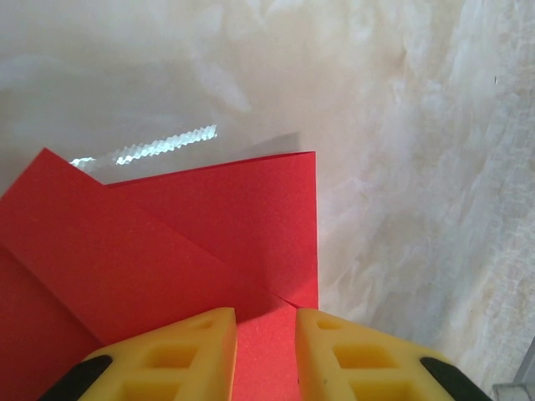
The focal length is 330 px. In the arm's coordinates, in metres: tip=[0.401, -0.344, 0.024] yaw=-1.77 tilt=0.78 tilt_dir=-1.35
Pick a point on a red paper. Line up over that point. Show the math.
Red paper: pixel (167, 242)
Spot straight below the gripper: (255, 317)
Offset right in the picture ~ -0.026 m
Offset up in the picture ~ 0.027 m
Picture right, in the arm's axes = (cos(yaw), sin(yaw)) = (cos(-1.77), sin(-1.77)) = (-0.198, -0.980)
Picture up, in the arm's axes = (-sin(yaw), cos(yaw)) = (0.980, -0.198)
Move = offset right * picture right + offset up * picture up = -0.026 * (-0.198, -0.980) + 0.027 * (0.980, -0.198) = (0.032, 0.020) m
Target = tip + move = (0.401, -0.344) + (0.032, 0.020) = (0.433, -0.324) m
Length of the move = sqrt(0.032**2 + 0.020**2) = 0.038 m
Already lined up (within 0.02 m)? 0.038 >= 0.02, so no
